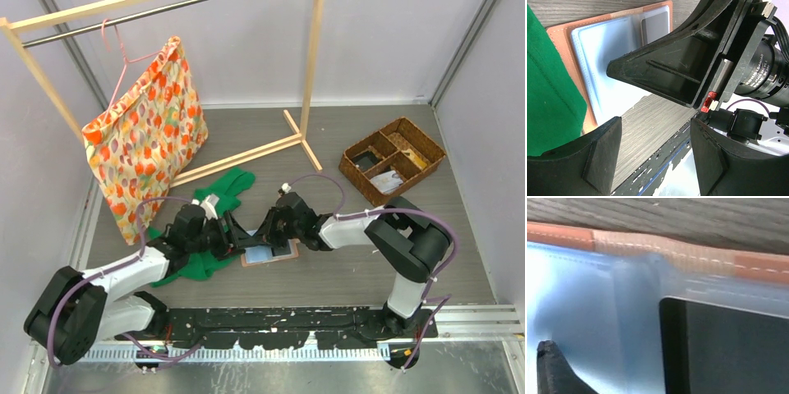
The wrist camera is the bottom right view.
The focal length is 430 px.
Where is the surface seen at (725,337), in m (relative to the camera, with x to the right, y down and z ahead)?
(0.014, 0.009, 0.101)

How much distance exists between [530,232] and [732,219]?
0.07 m

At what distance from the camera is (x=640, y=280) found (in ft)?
0.37

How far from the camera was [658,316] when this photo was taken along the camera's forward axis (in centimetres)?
10.8

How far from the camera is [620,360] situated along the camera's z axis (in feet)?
0.41

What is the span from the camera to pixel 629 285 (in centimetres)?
11.4

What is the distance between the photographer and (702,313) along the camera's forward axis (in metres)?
0.10

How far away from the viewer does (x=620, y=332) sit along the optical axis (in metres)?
0.12

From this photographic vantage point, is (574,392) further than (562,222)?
No

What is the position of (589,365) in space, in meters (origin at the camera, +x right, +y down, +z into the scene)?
(-0.021, 0.022, 0.135)

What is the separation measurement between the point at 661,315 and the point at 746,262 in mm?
22

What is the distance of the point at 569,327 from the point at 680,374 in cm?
4.0

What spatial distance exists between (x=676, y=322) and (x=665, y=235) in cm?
2.3

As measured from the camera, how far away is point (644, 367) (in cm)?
12.0

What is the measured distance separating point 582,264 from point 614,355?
0.093 feet

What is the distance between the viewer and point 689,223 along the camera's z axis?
108 mm

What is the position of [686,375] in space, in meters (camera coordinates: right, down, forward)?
(0.006, 0.020, 0.112)

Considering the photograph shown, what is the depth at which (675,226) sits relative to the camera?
0.11 metres

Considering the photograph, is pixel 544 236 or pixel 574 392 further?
pixel 544 236
